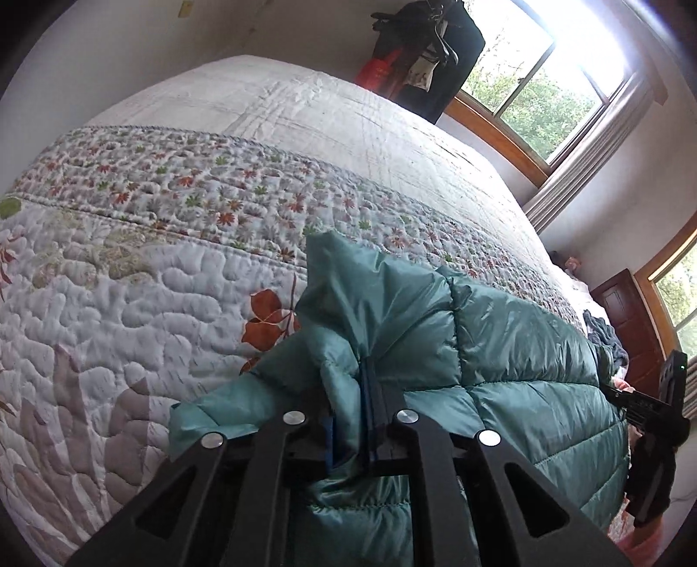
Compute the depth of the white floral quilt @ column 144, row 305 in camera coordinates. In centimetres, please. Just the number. 13
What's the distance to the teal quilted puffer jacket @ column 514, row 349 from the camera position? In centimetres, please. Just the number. 16
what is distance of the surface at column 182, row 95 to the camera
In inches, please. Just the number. 11
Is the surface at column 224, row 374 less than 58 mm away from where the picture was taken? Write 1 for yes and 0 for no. 0
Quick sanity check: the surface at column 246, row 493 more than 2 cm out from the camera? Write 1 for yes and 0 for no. 1
